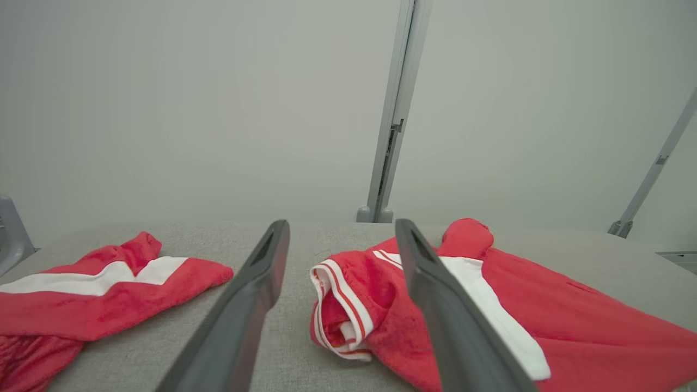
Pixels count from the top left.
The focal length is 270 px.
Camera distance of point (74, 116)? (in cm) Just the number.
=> 58.1
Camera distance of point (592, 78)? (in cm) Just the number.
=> 73.1
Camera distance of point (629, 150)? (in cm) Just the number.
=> 86.7
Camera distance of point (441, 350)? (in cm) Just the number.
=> 6.6
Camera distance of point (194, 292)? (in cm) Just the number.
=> 24.9
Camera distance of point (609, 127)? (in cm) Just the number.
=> 81.3
